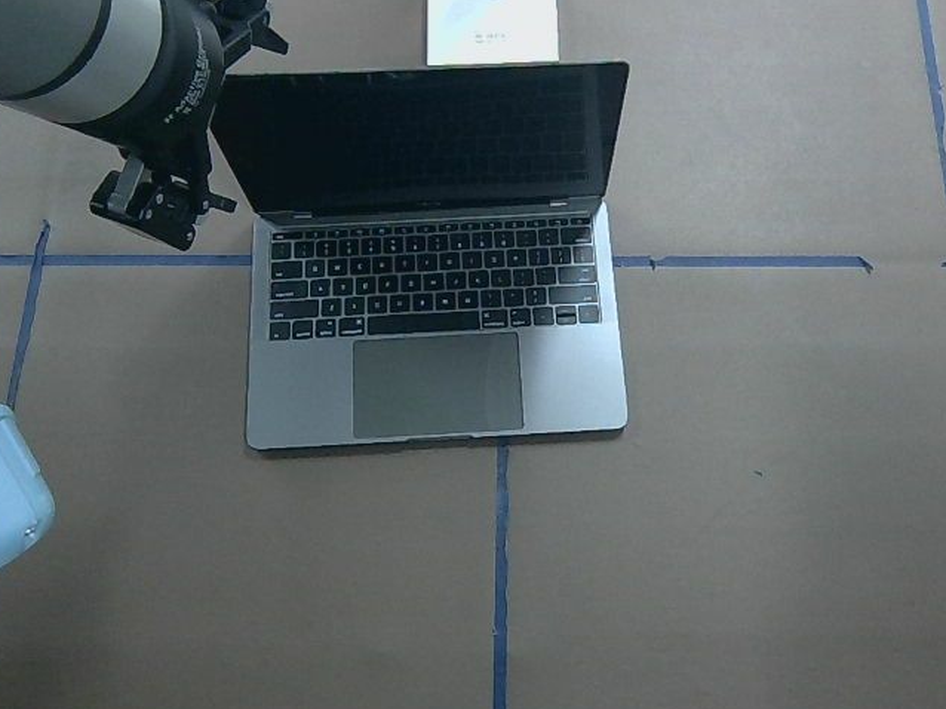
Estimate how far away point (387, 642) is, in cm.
78.6
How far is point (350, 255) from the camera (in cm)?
89.1
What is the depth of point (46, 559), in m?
0.800
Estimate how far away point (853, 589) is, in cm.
79.9
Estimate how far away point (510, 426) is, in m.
0.833
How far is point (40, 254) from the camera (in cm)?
89.7
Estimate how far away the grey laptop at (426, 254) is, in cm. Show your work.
Actual span ≈ 30.3 cm
Edges: (249, 259), (603, 249)
Span in the image = √((603 - 249)² + (259 - 249)²) = 354 px
Focal length ≈ 1040 px
Distance from the camera = focal length × actual span / span in the image = 1040 × 30.3 / 354 = 89.0 cm
